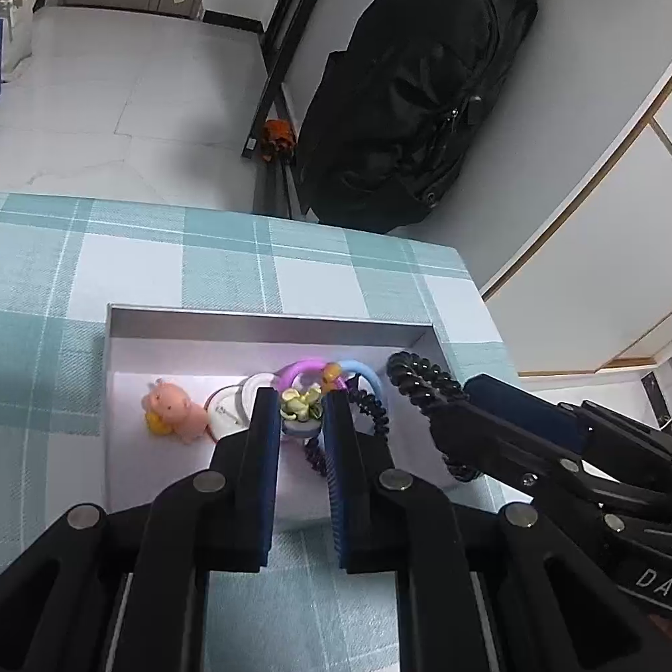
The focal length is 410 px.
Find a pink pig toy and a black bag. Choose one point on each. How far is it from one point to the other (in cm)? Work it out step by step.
Pink pig toy: pixel (168, 406), depth ~ 18.9 cm
Black bag: pixel (400, 104), depth ~ 42.0 cm
Difference in the image plane ~ 33.3 cm
Depth difference = 42.0 - 18.9 = 23.1 cm
Straight-line distance = sqrt(difference in the image plane**2 + depth difference**2) = sqrt(33.3**2 + 23.1**2) = 40.5 cm
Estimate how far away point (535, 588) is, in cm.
4.5
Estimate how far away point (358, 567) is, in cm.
6.3
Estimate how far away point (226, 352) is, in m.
0.21
